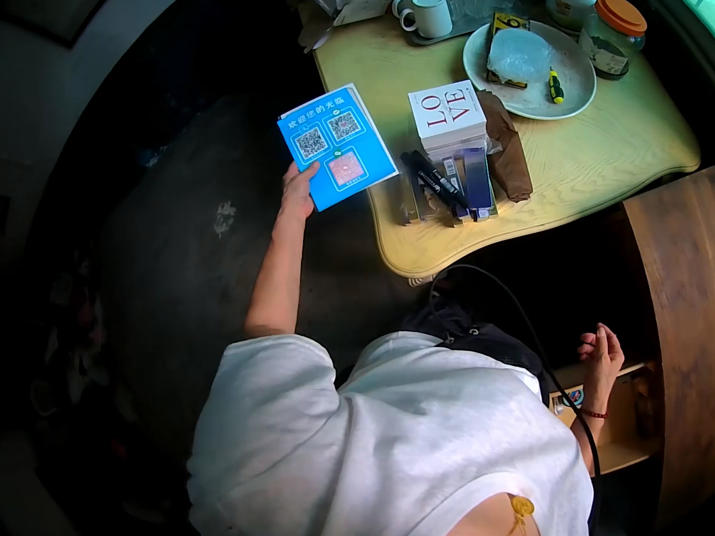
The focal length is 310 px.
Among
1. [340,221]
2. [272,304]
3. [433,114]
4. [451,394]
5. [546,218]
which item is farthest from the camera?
[340,221]

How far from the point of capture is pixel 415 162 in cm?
53.4

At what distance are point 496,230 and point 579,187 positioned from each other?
0.20 metres

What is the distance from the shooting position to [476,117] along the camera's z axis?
42.5 cm

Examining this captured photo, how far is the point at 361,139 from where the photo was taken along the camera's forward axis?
51.1 centimetres

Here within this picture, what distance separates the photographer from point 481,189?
1.625 ft

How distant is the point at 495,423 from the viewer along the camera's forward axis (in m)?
0.20

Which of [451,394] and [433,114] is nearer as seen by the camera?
[451,394]

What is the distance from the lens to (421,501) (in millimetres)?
139

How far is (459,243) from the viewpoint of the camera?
569mm

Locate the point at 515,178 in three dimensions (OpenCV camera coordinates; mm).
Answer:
(287, -167, 499)

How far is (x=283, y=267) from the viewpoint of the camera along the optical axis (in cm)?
43.9

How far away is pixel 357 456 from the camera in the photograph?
151mm

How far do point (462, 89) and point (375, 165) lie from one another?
0.20 m

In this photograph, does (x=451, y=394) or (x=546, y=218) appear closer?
(x=451, y=394)

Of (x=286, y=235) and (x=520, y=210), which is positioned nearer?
(x=286, y=235)

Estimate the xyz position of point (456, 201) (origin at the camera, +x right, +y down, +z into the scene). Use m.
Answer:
(0.166, -0.114, 0.499)

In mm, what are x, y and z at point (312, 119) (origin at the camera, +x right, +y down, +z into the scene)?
(-90, -274, 523)

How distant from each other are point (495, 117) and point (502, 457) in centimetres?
56.7

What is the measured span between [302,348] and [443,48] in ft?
2.39

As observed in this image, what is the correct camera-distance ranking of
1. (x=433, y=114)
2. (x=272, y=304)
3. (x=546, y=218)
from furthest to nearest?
(x=546, y=218) → (x=433, y=114) → (x=272, y=304)

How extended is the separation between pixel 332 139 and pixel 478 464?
1.706 feet

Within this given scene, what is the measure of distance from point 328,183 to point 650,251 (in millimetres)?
586
